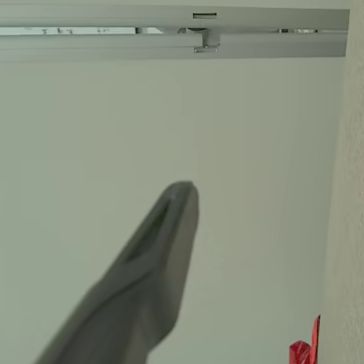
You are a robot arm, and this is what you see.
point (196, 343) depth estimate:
93.7 cm
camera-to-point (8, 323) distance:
88.8 cm
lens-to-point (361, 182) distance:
33.4 cm
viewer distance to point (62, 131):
73.0 cm
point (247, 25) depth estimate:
66.5 cm
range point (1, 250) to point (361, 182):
63.5 cm
